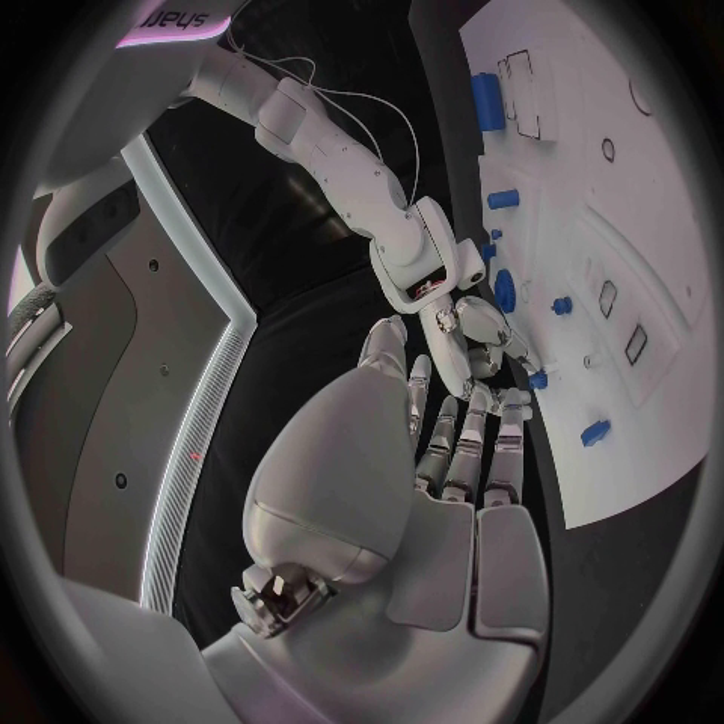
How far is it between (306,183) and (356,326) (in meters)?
0.642

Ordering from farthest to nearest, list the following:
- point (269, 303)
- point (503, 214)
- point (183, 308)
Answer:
point (269, 303), point (183, 308), point (503, 214)

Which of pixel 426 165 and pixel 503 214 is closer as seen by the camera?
pixel 503 214

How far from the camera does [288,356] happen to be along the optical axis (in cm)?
107.3

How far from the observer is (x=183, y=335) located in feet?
3.206

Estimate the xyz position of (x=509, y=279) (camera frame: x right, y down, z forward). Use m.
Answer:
(0.208, -0.092, 0.235)

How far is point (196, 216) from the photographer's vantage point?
951 millimetres

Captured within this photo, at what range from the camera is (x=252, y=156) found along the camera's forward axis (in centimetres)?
74.2

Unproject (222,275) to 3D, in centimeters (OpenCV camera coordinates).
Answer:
(-99.9, -49.0, 120.0)

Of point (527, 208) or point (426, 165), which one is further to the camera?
point (426, 165)

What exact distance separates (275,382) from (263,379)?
132mm

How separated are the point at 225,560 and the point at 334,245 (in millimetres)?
1446

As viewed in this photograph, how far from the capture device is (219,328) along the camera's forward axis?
122.4 cm

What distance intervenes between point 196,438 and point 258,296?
933mm

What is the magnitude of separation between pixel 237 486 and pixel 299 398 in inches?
19.33

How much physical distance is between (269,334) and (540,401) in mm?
1432

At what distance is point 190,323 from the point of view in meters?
1.021

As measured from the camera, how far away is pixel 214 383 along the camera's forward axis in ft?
3.847

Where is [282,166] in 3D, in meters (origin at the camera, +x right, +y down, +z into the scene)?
(-0.397, -0.774, 0.792)

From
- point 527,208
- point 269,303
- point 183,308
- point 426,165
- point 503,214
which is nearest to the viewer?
point 527,208

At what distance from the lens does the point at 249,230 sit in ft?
3.406

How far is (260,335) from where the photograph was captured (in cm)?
138.4

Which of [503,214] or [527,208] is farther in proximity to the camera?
[503,214]
